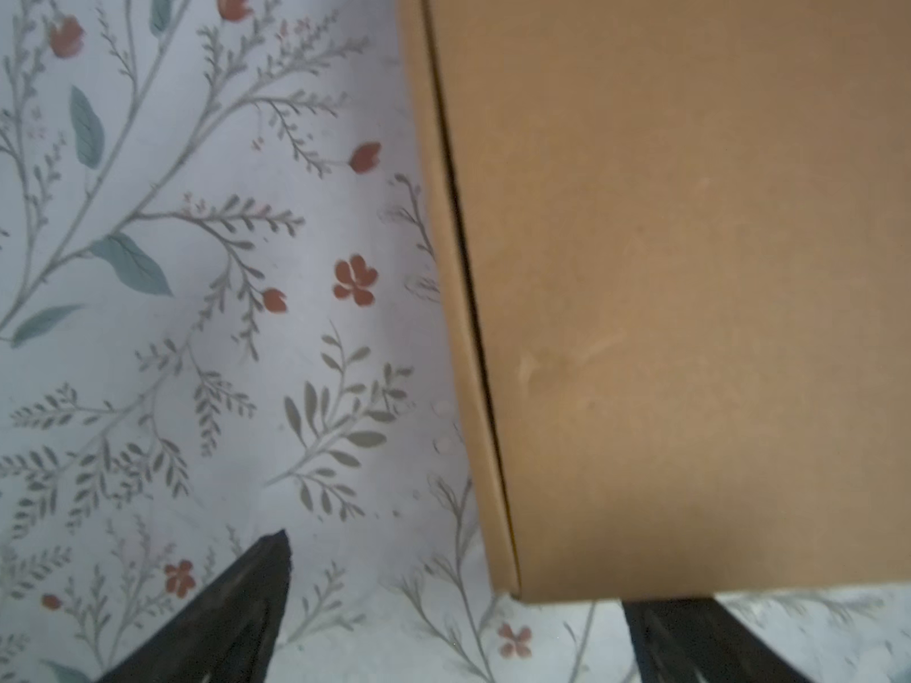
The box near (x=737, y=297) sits 3.2 inches from the gripper's fingertips.
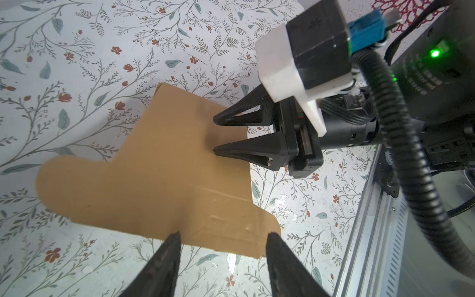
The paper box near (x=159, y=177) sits 3.2 inches from the gripper's fingertips.
